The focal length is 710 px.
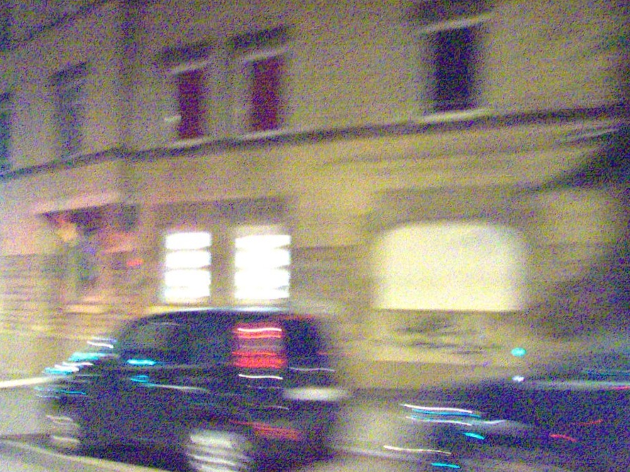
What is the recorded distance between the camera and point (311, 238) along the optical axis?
41.5ft

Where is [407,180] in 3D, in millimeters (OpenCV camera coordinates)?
(1540, -891, 12032)

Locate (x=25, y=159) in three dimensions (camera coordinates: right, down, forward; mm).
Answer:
(-6913, -1783, 16768)

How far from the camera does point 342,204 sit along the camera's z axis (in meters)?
12.4

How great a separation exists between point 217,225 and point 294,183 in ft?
5.98

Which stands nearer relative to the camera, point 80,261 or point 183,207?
point 183,207

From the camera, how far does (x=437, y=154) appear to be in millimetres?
11858

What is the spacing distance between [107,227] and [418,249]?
256 inches

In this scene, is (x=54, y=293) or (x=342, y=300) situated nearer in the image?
(x=342, y=300)

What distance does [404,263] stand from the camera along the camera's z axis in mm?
12150

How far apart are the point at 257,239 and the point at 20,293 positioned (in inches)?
271

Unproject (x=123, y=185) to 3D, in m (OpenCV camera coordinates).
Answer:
(-3.89, -0.99, 14.28)

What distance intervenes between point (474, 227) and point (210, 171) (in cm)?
513

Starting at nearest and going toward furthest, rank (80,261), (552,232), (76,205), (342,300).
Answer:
(552,232) < (342,300) < (76,205) < (80,261)

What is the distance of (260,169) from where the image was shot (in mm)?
13220

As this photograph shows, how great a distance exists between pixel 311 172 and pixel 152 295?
421cm

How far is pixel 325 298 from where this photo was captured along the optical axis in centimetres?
1239

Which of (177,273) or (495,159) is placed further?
(177,273)

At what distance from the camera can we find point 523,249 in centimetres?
1119

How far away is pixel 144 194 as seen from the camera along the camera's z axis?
14.5 meters

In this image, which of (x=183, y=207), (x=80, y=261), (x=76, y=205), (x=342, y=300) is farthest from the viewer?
(x=80, y=261)

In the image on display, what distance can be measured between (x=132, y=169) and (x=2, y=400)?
5.13 metres

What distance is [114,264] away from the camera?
15.0 m
